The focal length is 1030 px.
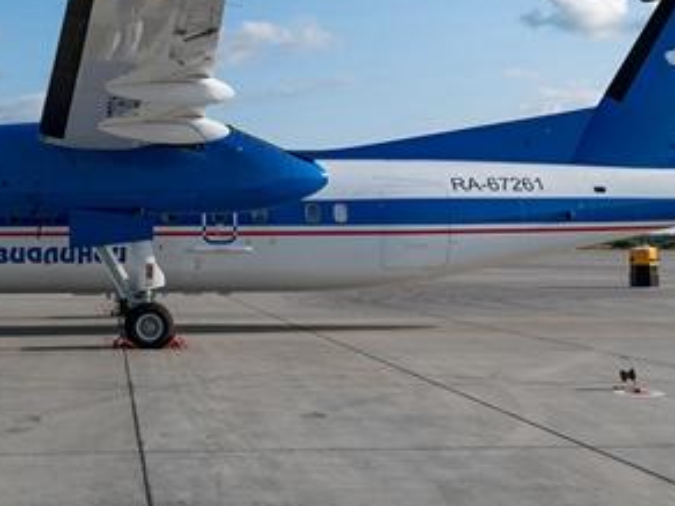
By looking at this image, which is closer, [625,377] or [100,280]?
[625,377]

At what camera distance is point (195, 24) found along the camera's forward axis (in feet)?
37.0

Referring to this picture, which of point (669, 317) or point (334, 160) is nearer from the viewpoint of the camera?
point (334, 160)

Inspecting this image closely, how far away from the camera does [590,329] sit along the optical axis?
17.8 m

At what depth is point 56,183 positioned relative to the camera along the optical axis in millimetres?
13427

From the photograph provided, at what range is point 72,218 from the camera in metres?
13.8

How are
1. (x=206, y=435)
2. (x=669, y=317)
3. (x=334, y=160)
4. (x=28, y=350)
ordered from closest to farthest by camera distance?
(x=206, y=435)
(x=28, y=350)
(x=334, y=160)
(x=669, y=317)

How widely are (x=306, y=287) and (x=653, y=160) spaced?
5.77 m

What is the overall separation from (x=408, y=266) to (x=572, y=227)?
2577 mm

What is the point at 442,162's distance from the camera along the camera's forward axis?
54.4ft

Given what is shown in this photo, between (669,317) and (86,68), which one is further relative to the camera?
(669,317)

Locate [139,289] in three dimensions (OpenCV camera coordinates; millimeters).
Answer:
(-2761, 526, 14258)

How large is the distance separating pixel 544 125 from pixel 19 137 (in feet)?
27.2

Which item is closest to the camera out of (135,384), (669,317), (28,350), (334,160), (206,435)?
(206,435)

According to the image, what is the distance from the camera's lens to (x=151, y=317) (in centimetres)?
1403

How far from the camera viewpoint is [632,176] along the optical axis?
1675cm

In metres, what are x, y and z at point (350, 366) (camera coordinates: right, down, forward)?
(0.13, 1.34, 12.54)

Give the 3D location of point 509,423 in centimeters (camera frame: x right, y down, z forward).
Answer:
(140, 141, 900)

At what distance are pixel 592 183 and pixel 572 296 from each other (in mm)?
10312

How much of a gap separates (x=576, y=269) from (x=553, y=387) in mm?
35276

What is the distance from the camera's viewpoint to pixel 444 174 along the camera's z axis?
16.4 metres

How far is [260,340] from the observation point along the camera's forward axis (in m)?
15.3

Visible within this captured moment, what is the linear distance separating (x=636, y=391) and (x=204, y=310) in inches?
474
